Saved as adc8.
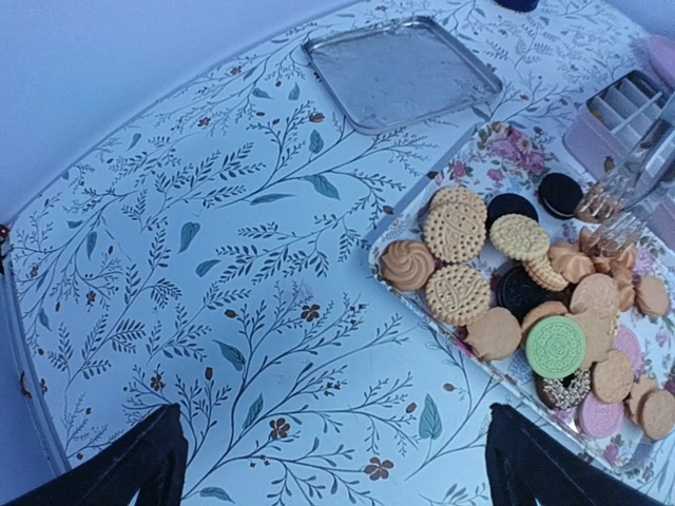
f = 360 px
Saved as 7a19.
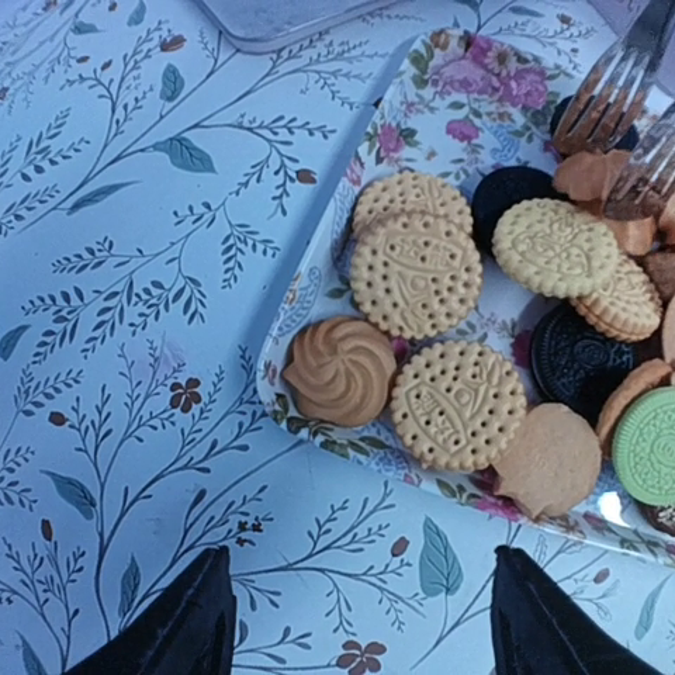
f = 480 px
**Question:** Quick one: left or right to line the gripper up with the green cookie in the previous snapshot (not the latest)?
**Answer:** Right.

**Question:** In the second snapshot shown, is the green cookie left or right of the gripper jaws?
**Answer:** Right.

